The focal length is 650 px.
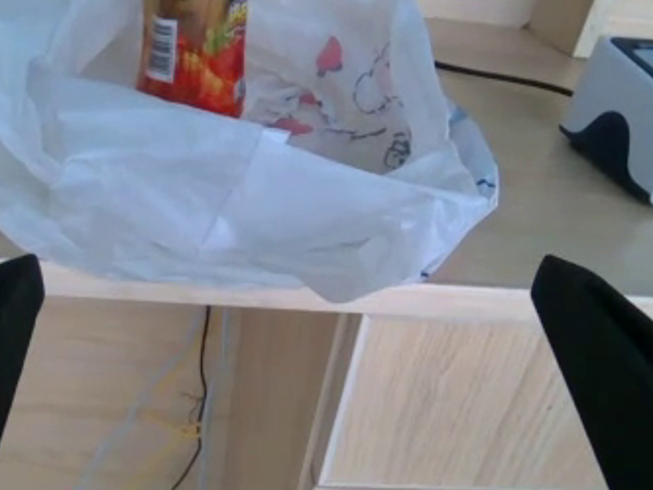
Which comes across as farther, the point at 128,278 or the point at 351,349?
the point at 351,349

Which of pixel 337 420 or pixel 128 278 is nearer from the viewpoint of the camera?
pixel 128 278

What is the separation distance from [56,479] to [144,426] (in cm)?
20.3

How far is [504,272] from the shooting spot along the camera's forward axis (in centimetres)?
32.8

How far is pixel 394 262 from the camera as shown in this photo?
264 mm

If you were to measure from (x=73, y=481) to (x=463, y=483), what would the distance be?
30.64 inches

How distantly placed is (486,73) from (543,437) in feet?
1.004

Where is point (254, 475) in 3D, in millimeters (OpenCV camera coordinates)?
(-70, 231, 616)

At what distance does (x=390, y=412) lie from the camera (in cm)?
35.0

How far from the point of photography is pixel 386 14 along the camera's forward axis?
1.402 feet

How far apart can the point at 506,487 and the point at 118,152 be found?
30.9 cm

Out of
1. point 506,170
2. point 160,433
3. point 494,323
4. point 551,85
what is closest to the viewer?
point 494,323

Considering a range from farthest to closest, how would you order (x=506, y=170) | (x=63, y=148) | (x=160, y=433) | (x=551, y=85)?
(x=160, y=433) → (x=551, y=85) → (x=506, y=170) → (x=63, y=148)

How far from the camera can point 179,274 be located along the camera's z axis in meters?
0.258

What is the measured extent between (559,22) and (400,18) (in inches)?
13.16

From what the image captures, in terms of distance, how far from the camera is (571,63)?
638mm

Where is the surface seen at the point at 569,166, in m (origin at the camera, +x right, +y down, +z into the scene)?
(0.156, -0.050, 0.438)

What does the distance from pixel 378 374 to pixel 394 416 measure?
0.111 ft

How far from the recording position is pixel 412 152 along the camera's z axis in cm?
33.9

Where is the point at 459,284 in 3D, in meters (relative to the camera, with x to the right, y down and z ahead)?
(0.063, 0.020, 0.313)

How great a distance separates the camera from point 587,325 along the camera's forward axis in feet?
0.388

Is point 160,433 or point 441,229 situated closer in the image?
point 441,229

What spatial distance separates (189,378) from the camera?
0.854 m
